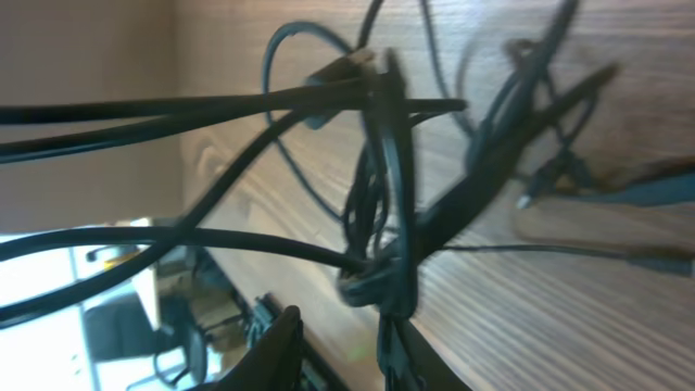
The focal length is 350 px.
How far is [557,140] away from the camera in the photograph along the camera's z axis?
0.184m

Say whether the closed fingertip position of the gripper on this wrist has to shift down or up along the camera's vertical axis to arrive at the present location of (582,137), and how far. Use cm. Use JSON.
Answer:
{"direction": "up", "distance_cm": 6.4}

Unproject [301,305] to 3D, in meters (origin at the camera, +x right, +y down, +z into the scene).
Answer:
(-0.051, 0.134, 0.424)

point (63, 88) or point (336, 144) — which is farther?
point (63, 88)

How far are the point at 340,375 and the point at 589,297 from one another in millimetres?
276

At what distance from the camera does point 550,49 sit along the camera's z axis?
180 mm

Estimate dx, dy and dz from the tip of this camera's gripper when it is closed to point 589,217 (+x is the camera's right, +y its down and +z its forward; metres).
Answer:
(0.125, -0.023, 0.083)

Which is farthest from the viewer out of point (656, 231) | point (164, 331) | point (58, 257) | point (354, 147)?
point (164, 331)

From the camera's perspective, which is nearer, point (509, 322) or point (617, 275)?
point (617, 275)

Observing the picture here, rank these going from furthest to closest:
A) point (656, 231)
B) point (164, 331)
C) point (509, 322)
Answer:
1. point (164, 331)
2. point (509, 322)
3. point (656, 231)

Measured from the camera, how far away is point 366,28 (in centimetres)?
27.7

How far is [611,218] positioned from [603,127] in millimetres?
45

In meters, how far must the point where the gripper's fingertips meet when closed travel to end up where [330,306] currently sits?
0.292

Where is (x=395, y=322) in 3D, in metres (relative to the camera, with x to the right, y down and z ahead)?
(0.012, 0.029, 0.080)

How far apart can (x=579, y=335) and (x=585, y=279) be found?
3.2 cm

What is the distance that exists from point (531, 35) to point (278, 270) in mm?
375

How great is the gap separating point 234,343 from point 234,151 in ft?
7.447

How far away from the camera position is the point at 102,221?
0.691 meters

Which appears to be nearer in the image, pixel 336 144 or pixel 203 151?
pixel 336 144

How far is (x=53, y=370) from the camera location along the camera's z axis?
2.145 meters

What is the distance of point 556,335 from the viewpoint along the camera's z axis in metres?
0.198

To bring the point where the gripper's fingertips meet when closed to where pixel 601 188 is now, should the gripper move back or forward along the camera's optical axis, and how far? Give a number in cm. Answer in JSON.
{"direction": "forward", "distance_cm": 7.7}

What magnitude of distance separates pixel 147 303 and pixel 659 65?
2.304 m

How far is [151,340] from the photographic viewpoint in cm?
217.3

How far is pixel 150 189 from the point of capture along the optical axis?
72.3cm

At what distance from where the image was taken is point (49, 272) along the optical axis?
6.374 feet

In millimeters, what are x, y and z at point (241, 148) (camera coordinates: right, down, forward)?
(-143, -65, 493)
